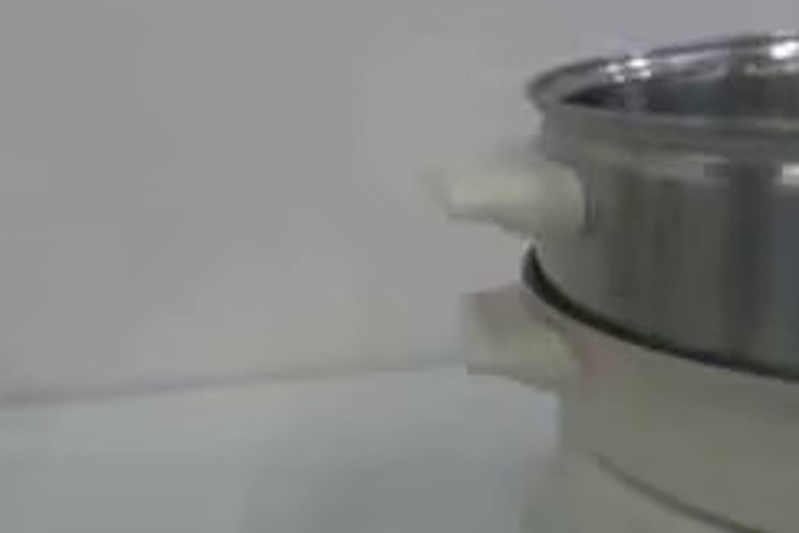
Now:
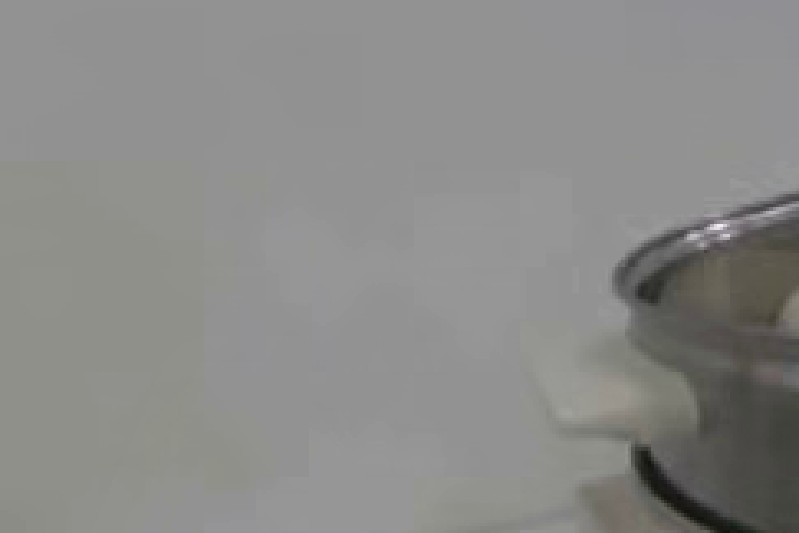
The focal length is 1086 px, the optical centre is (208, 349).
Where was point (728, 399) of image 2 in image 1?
[615, 192]
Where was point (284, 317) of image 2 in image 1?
[215, 130]
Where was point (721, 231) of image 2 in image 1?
[641, 68]
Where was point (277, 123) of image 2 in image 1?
out of view
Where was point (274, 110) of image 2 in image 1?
out of view
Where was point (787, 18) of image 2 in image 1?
out of view
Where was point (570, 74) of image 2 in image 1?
out of view
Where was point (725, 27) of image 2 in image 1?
out of view
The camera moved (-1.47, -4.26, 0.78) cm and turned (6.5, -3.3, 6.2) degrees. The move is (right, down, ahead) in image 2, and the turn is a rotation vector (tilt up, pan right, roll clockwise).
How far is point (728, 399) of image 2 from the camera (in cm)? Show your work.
Same point in image 1: (615, 192)
Lens distortion: small
Corrected for the turn = (615, 192) rotated by (-6.5, 3.3, -6.2) degrees = (669, 267)
Parallax in y = 267 - 399 = -132 px
Pixels from centre = 267 - 349 = -82 px
Depth = (focal length * move down - pixels from centre * move ahead) / parallax = (1086 * (-4.26) - (-82) * 0.78) / (-132) = (-4626.36 - (-63.96)) / (-132) = -4562.4 / (-132) = 34.6 cm
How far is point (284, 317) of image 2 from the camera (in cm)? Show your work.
Same point in image 1: (215, 130)
Lens distortion: small
Corrected for the turn = (215, 130) rotated by (-6.5, 3.3, -6.2) degrees = (260, 253)
Parallax in y = 253 - 317 = -64 px
Pixels from centre = 253 - 349 = -96 px
Depth = (focal length * move down - pixels from centre * move ahead) / parallax = (1086 * (-4.26) - (-96) * 0.78) / (-64) = (-4626.36 - (-74.88)) / (-64) = -4551.48 / (-64) = 71.1 cm
